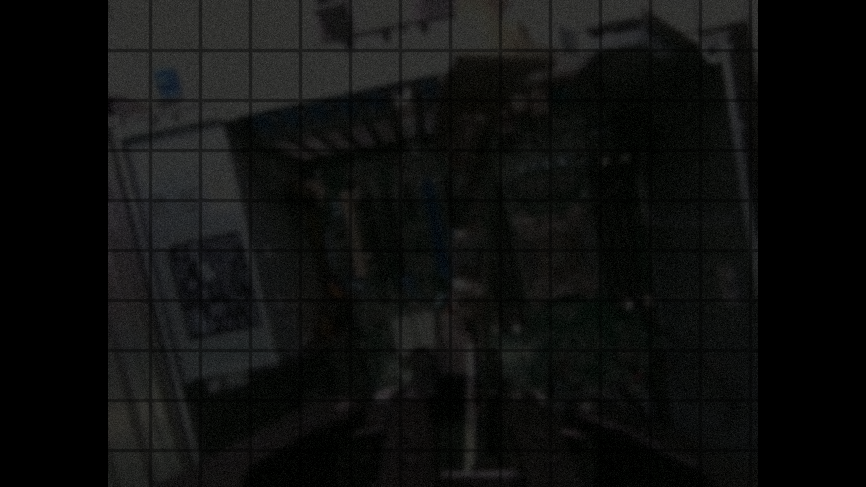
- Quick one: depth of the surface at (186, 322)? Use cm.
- 26.3 centimetres.
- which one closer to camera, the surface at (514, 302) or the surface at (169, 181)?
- The surface at (169, 181).
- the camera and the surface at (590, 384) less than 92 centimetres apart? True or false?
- True.
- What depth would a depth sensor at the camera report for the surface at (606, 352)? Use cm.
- 41.1 centimetres.
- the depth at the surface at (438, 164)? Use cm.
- 40.0 centimetres.
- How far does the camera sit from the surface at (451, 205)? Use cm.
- 39.5 centimetres.
